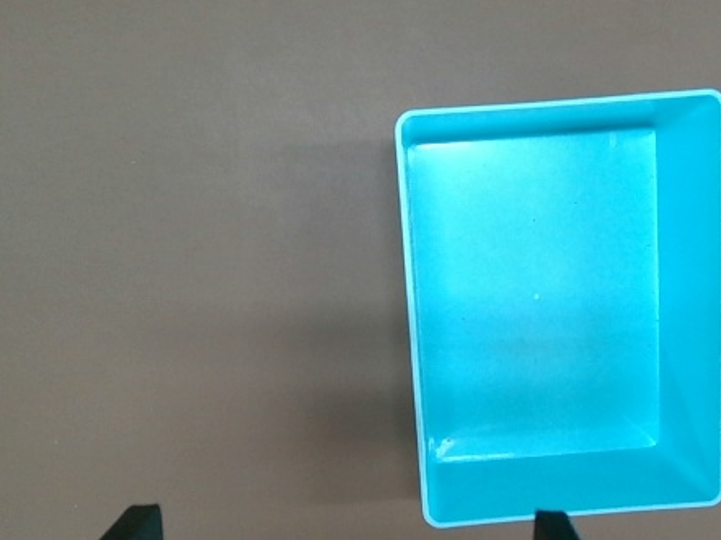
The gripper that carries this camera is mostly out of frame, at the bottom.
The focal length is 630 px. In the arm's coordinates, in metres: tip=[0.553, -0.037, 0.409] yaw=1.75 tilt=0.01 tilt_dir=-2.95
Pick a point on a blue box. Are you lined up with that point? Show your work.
Blue box: at (566, 221)
Going straight down, the gripper lands at: (379, 312)
Offset right in the picture ≈ 0.169 m
Offset up in the picture ≈ 0.080 m
Picture right, in the arm's axes = (cos(yaw), sin(yaw)) = (cos(1.75), sin(1.75)) = (-0.178, 0.984)
Picture up, in the arm's axes = (-sin(yaw), cos(yaw)) = (-0.984, -0.178)
Move = offset right × picture right + offset up × picture up = 0.169 × (-0.178, 0.984) + 0.080 × (-0.984, -0.178) = (-0.109, 0.152) m
New position = tip + move = (0.553, -0.037) + (-0.109, 0.152) = (0.444, 0.115) m
Distance to move = √((-0.109)² + 0.152²) = 0.187 m
Lined up (within 0.02 m)? 0.187 ≥ 0.02, so no
